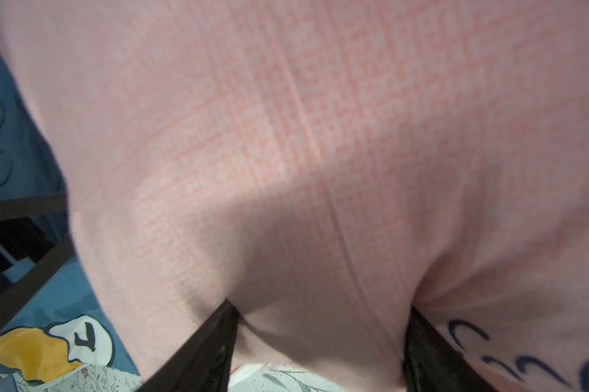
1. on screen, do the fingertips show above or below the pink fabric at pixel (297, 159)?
Below.
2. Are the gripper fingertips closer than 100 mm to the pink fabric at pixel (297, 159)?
Yes.
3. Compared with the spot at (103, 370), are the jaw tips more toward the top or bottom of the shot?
Top.
